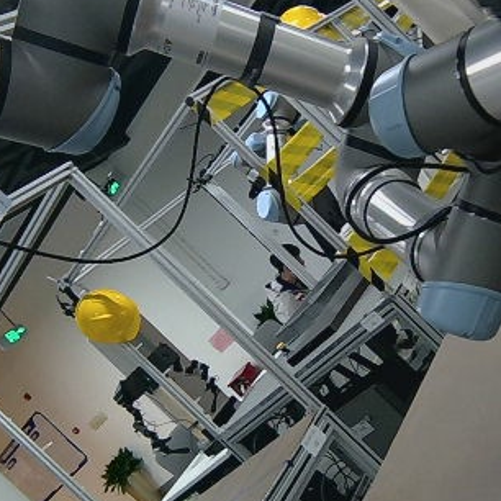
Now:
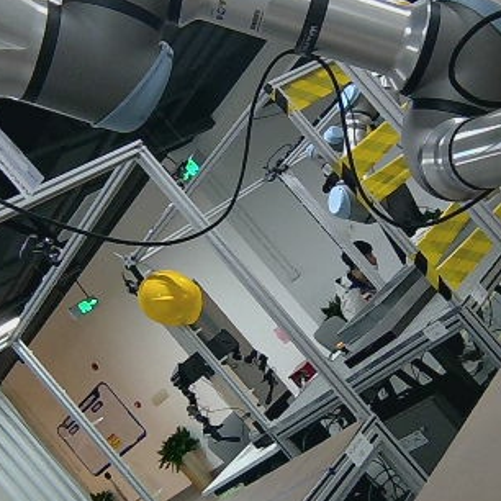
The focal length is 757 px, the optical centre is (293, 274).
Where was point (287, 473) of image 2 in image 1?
[244, 474]
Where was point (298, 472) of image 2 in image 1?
[256, 470]
